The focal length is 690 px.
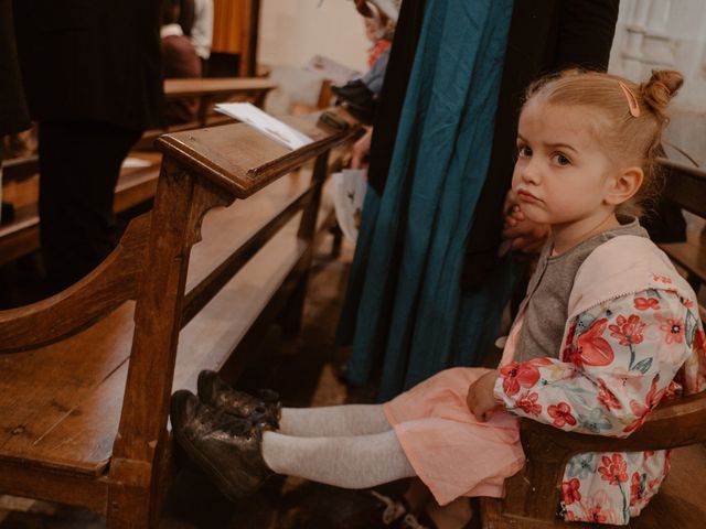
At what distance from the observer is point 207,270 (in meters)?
1.79

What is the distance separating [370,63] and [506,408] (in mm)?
1589

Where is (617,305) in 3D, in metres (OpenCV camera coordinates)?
(0.39, 0.06, 1.01)

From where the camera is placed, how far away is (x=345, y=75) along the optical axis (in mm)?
2824

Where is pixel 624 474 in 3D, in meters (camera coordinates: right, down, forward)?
(0.44, 0.34, 1.11)

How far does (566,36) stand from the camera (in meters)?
1.47

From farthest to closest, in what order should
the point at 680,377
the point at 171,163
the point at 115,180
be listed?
the point at 115,180, the point at 680,377, the point at 171,163

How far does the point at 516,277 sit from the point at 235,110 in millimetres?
814

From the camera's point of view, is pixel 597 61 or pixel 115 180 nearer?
pixel 597 61

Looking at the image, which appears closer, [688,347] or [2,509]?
[688,347]

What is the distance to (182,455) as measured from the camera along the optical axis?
1.30m

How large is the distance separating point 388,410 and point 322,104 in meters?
5.14

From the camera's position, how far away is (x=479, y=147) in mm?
1562

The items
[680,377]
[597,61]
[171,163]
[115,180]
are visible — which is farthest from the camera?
[115,180]

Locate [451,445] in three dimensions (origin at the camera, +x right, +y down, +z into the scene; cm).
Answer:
(17, 31, 119)

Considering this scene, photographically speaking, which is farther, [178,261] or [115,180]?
[115,180]

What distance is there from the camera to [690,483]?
49.7 inches

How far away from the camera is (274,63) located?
273 inches

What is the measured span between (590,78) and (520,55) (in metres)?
0.35

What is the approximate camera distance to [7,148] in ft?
9.04

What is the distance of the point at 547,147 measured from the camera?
1.14 m

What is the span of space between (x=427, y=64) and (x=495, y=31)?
0.58ft

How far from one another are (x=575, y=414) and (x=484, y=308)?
71cm
